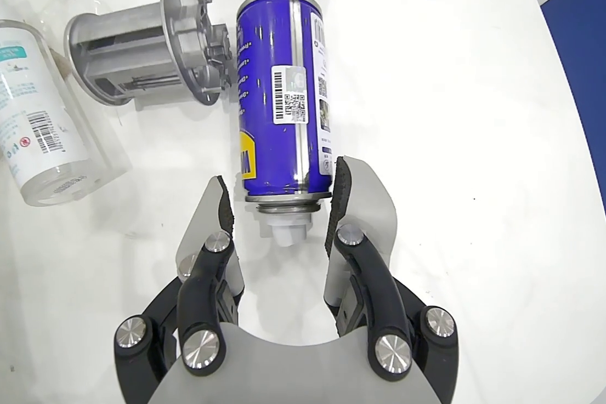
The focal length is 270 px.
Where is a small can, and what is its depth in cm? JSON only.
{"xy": [281, 104], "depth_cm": 11.4}
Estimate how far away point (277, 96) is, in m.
0.114
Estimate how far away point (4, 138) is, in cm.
12.1
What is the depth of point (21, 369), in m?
0.151
